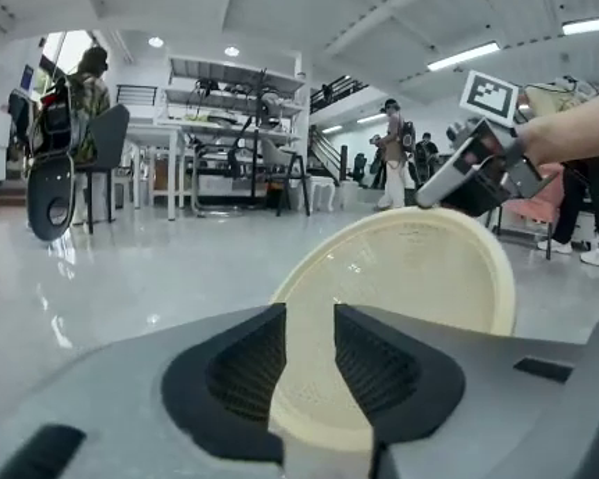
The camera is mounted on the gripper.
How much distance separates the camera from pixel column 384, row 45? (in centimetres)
About 249.7 cm
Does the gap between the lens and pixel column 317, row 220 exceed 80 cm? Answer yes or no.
Yes
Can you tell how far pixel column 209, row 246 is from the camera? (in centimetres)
About 109.6 cm
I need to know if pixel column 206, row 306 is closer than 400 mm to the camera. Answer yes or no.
No
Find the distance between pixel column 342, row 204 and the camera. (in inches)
About 124.8 in
